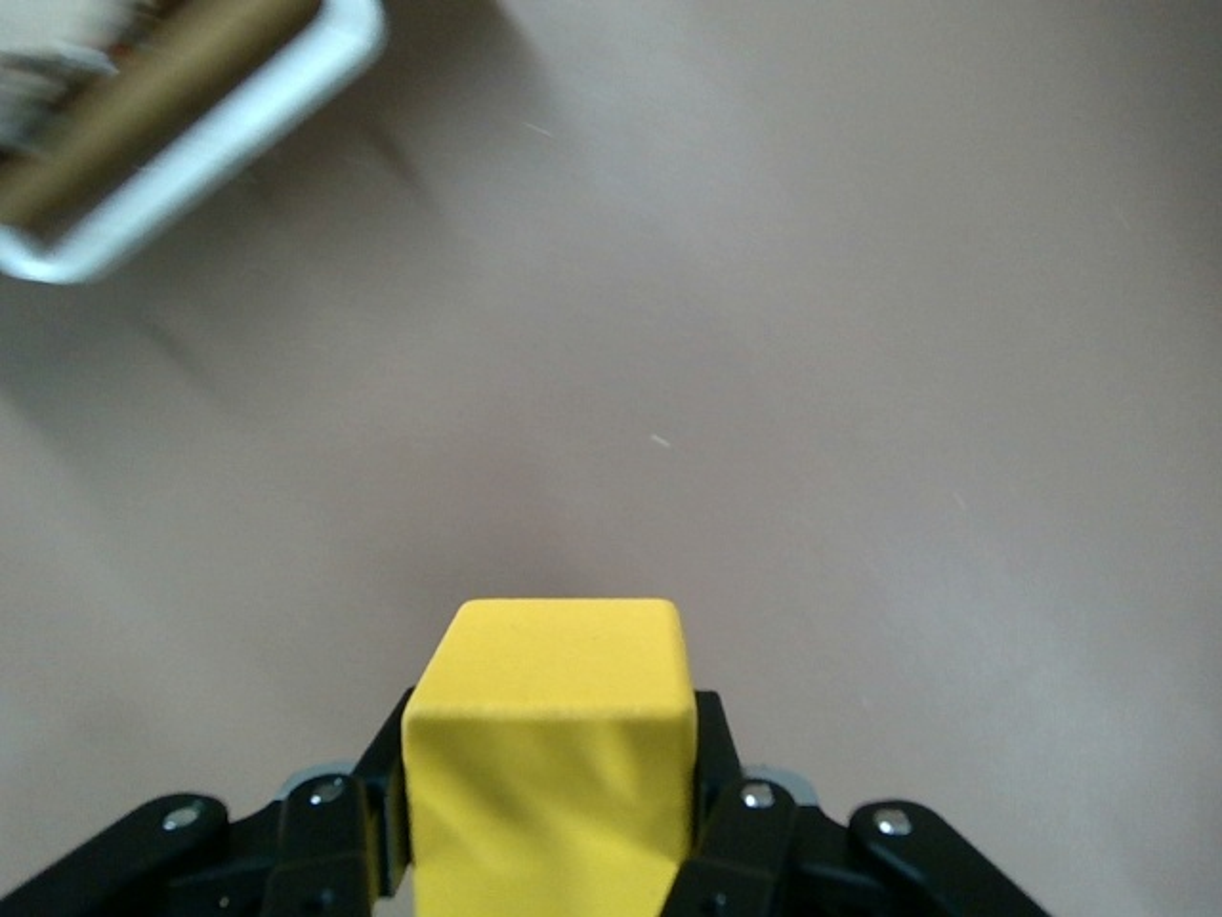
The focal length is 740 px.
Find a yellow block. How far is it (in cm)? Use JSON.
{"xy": [548, 717], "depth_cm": 12.3}
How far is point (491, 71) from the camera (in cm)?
39.9
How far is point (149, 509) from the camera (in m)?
0.437
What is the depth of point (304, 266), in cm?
41.4
